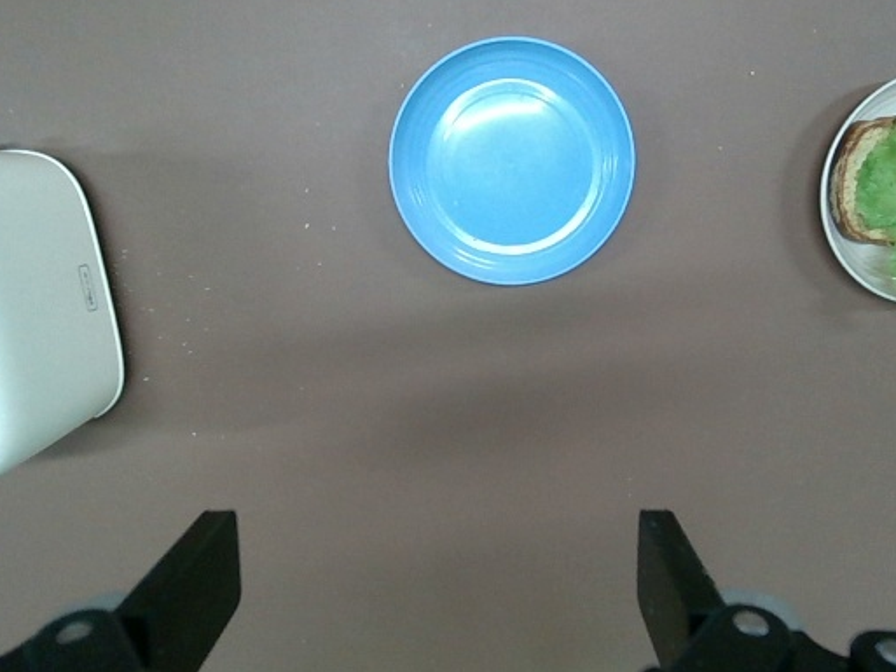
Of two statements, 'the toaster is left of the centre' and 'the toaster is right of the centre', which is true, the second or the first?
The first

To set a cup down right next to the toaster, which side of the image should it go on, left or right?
Left

